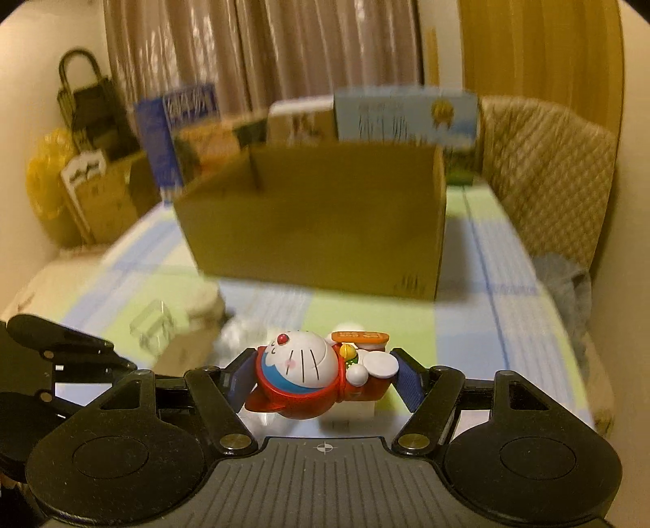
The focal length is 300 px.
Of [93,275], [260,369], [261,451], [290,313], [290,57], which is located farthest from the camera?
[290,57]

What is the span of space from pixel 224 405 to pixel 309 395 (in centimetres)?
4.5

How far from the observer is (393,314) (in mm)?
329

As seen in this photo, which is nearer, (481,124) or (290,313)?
(290,313)

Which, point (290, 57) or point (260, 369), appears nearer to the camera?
point (260, 369)

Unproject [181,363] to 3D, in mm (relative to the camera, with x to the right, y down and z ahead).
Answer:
(-136, 78, 260)

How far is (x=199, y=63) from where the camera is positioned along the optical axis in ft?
4.103

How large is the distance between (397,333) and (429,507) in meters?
0.276

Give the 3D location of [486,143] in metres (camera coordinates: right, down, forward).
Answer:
(0.360, -0.306, 0.551)

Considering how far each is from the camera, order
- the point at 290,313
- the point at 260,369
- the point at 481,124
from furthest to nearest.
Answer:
the point at 481,124 → the point at 290,313 → the point at 260,369

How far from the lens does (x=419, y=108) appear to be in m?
0.468

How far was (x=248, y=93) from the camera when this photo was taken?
51.77 inches

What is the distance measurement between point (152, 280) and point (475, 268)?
48.8cm

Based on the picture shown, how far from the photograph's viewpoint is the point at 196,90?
0.588 metres

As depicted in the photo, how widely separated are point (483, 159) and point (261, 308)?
572mm

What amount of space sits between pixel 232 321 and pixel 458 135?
0.506m

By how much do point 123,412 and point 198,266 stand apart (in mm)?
387

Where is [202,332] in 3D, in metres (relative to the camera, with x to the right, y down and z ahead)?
(-0.123, 0.051, 0.286)

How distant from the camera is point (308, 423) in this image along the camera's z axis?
238mm

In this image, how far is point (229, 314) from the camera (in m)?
0.363

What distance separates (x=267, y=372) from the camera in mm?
113

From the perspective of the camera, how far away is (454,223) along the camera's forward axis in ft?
1.508

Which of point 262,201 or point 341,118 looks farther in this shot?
point 341,118
